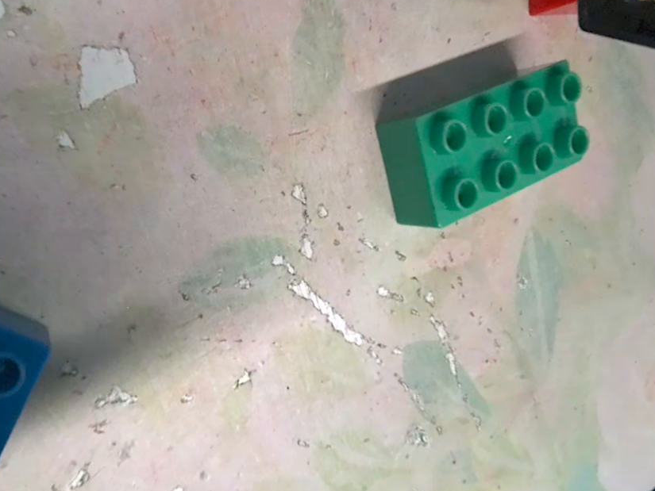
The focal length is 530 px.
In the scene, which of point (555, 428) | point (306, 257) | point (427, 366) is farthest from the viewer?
point (555, 428)

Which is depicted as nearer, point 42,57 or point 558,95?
point 42,57

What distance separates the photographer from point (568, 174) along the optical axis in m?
0.22

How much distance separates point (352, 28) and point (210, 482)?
13.1cm

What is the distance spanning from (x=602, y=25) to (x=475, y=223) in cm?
6.6

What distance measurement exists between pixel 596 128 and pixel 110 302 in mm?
189

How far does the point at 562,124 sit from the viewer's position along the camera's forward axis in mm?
183

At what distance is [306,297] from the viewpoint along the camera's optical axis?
0.534 ft

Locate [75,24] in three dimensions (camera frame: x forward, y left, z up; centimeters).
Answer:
(12.0, 6.1, 5.0)

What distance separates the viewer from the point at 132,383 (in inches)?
5.43

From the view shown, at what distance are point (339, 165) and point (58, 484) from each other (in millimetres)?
113

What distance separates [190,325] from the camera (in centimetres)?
14.4

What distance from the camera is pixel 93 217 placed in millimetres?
127

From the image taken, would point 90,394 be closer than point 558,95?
Yes

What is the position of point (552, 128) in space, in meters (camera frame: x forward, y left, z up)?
(0.181, -0.069, 0.035)

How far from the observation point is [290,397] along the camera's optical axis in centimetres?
16.4

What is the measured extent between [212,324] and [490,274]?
0.343 feet

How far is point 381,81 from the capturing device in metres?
0.17

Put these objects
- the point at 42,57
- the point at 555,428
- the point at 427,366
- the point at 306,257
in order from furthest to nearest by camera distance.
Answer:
1. the point at 555,428
2. the point at 427,366
3. the point at 306,257
4. the point at 42,57

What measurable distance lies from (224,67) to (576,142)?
11.7 centimetres

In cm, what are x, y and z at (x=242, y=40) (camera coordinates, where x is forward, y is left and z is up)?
(14.3, 2.4, 5.2)

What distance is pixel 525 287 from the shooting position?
0.21 metres

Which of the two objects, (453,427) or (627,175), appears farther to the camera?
(627,175)
